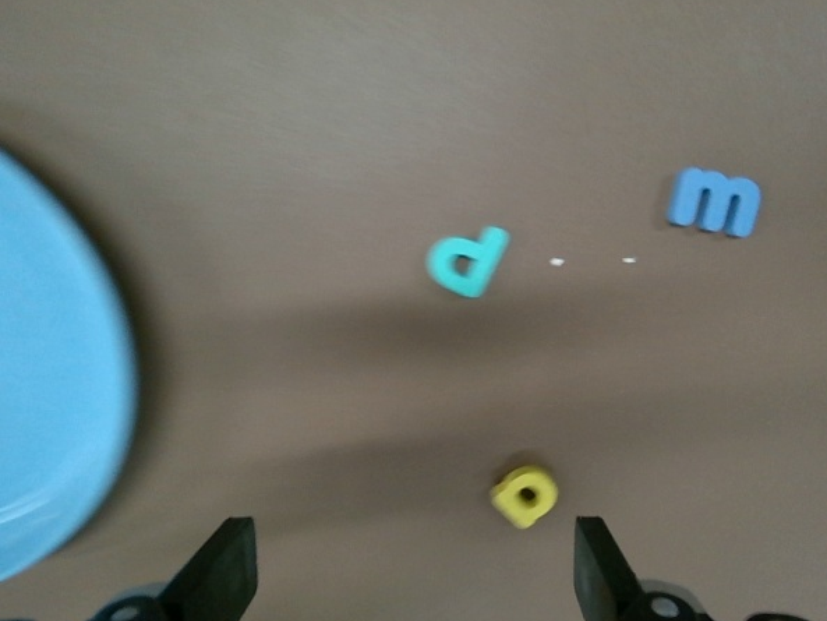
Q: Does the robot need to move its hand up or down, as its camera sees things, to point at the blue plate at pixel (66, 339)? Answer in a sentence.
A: Judging by the wrist camera, the tool tip reaches alignment with the blue plate by moving up.
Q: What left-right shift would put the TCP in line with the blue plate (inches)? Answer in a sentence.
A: I need to move sideways to line up with the blue plate, and the move is 5.6 inches to the left.
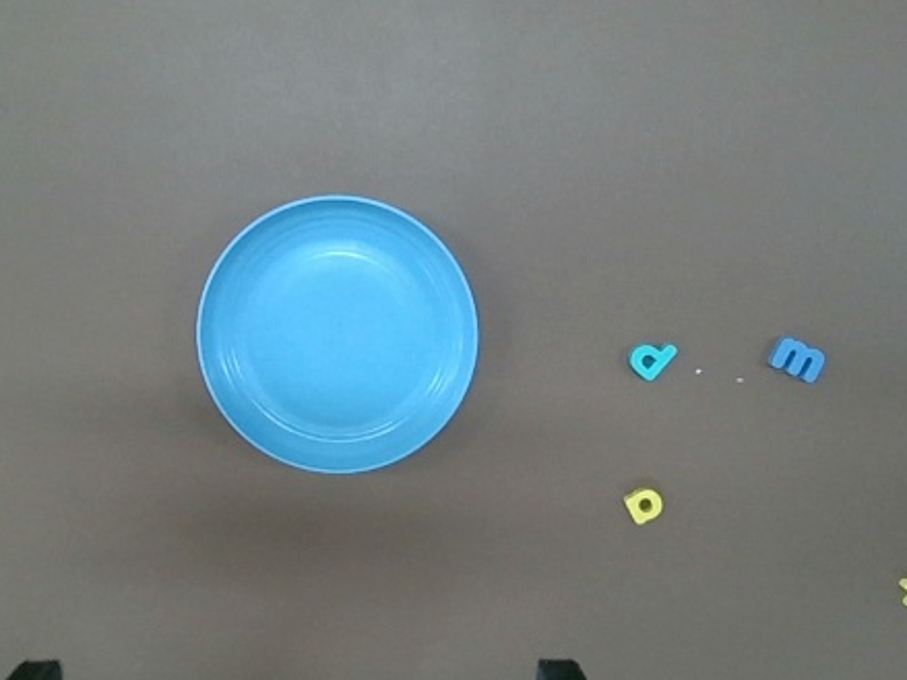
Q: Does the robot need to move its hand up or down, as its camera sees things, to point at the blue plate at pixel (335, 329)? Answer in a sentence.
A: Judging by the wrist camera, the tool tip reaches alignment with the blue plate by moving up.
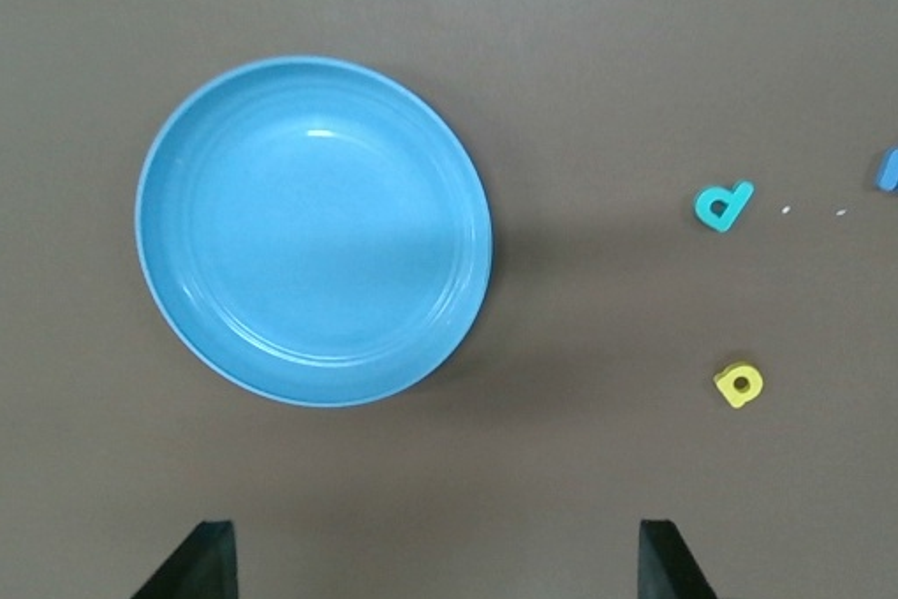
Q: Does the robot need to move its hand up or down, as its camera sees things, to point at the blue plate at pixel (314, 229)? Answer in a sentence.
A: Judging by the wrist camera, the tool tip reaches alignment with the blue plate by moving up.
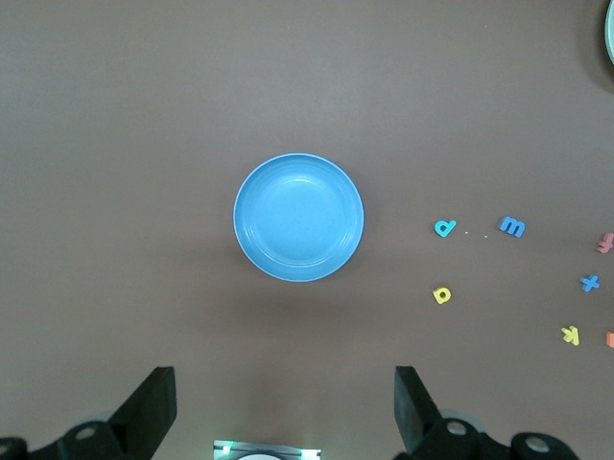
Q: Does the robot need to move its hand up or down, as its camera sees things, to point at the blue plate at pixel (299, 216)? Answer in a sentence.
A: Judging by the wrist camera, the tool tip reaches alignment with the blue plate at pixel (299, 216) by moving up.
